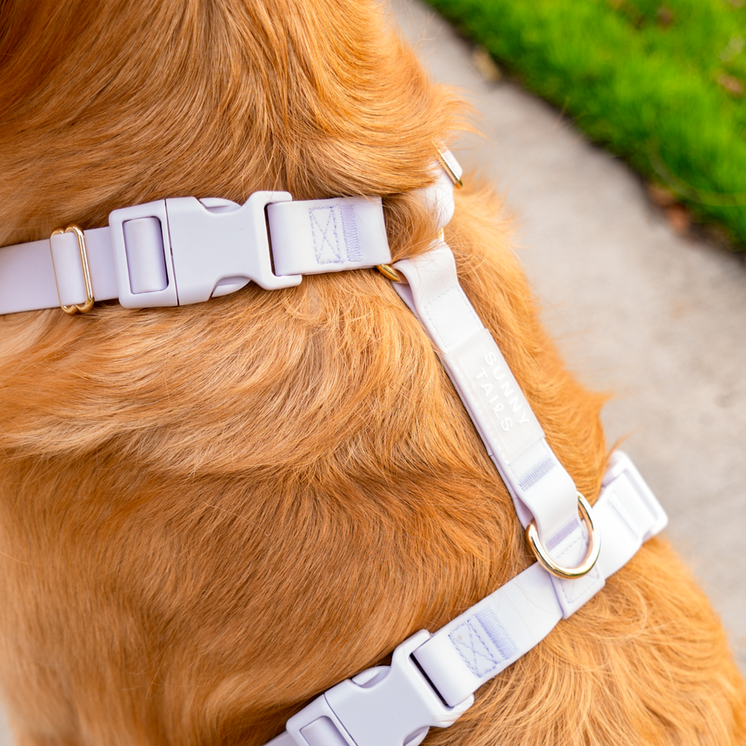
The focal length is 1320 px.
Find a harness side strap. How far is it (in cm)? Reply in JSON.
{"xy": [438, 666], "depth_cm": 46.3}
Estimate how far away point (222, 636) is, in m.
0.475
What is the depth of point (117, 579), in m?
0.475
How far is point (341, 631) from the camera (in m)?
0.470
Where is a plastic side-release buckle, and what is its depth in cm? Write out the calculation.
Pixel: (192, 250)
Edge pixels: (116, 260), (269, 238)
Apparent size = √((269 − 116)² + (260 − 238)²) = 155 px
Real size ≈ 5.2 cm
Depth = focal length × real size ÷ apparent size = 1320 × 5.2 ÷ 155 = 44.3 cm
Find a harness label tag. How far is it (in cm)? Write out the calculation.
Pixel: (495, 397)
Edge pixels: (467, 342), (521, 452)
Apparent size = √((521 − 467)² + (452 − 342)²) = 123 px
Real size ≈ 4.4 cm
Depth = focal length × real size ÷ apparent size = 1320 × 4.4 ÷ 123 = 47.2 cm
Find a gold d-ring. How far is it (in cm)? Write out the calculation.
Pixel: (589, 550)
Edge pixels: (546, 569), (594, 522)
Apparent size = √((594 − 546)² + (569 − 522)²) = 67 px
Real size ≈ 2.4 cm
Depth = focal length × real size ÷ apparent size = 1320 × 2.4 ÷ 67 = 47.3 cm
